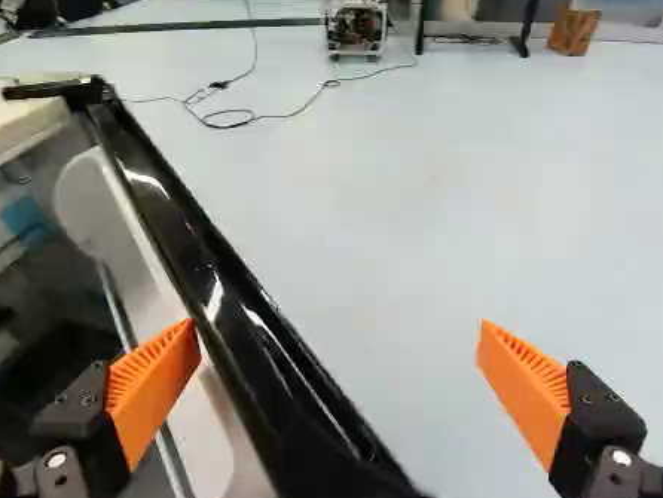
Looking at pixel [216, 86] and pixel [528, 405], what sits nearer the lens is pixel [528, 405].
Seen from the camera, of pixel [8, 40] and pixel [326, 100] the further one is pixel [8, 40].
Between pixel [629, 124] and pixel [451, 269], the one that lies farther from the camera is pixel [629, 124].
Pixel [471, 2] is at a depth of 3.13 m.
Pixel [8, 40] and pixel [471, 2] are 4.69 m apart.
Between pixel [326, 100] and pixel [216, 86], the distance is 0.84 m.
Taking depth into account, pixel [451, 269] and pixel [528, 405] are 1.17 m apart.
